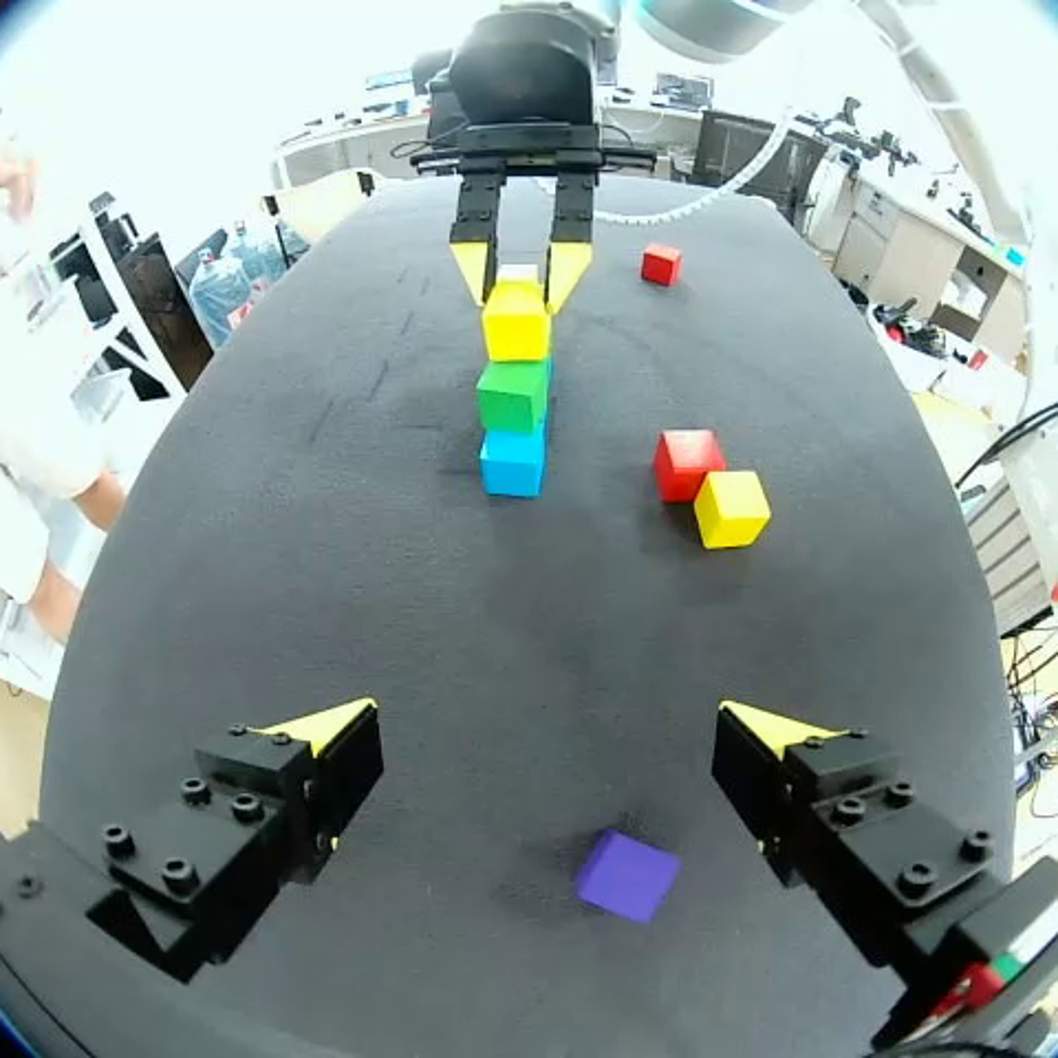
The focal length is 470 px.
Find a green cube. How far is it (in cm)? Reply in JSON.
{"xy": [512, 391], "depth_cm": 22.3}
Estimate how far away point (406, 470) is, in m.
0.274
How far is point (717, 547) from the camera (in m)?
0.244
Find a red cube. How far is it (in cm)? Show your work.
Pixel: (688, 452)
Edge pixels: (689, 430), (689, 501)
Apparent span = 501 - 430 = 71 px
Physical span ≈ 4.0 cm
Distance from the camera = focal length * physical span / apparent span = 470 * 4.0 / 71 = 26.5 cm
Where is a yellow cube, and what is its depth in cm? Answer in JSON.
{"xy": [732, 508], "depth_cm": 22.2}
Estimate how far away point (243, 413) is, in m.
0.309
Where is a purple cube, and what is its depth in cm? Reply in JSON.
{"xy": [624, 876], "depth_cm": 13.9}
